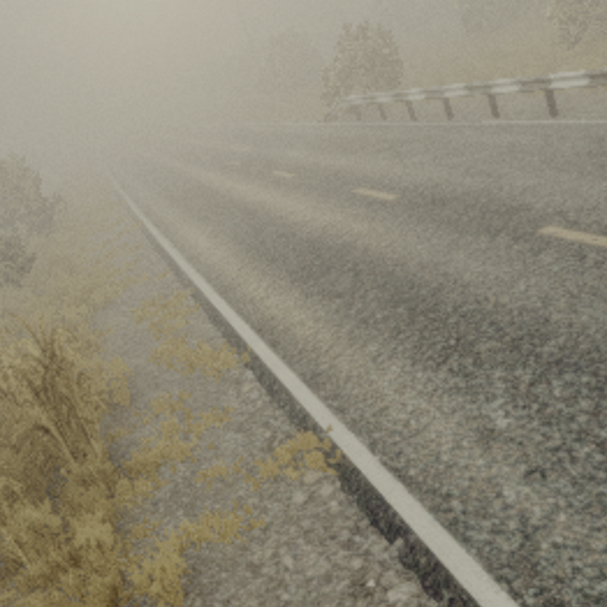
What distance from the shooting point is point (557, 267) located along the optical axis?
28.4 ft

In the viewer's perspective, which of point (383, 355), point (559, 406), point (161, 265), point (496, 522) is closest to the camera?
point (496, 522)

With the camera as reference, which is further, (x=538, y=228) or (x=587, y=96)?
(x=587, y=96)

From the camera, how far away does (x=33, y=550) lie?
6.36m

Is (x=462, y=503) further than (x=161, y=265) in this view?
No

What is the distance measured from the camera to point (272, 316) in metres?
10.4

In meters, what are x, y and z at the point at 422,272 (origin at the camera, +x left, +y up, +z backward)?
(-1.39, 0.38, -9.85)

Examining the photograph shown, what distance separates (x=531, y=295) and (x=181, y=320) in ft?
19.1

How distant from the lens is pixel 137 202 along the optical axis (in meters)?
25.8

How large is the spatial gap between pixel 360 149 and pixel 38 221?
43.9 feet

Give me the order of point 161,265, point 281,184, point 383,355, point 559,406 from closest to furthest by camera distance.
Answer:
point 559,406 → point 383,355 → point 161,265 → point 281,184

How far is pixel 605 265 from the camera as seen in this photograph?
27.3 feet

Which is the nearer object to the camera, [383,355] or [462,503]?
[462,503]

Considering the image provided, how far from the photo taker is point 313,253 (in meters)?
12.3

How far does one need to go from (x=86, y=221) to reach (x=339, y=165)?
41.1 ft

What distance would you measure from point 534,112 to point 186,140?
2628cm

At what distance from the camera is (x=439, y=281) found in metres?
9.39

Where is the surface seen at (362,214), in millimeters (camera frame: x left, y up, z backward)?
(-893, 1520, -13362)

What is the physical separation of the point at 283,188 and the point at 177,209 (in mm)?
4460

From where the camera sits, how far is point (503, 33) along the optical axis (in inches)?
1197

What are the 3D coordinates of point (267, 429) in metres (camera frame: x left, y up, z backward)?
(0.42, -1.32, -7.80)

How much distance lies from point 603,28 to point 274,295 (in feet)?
52.6
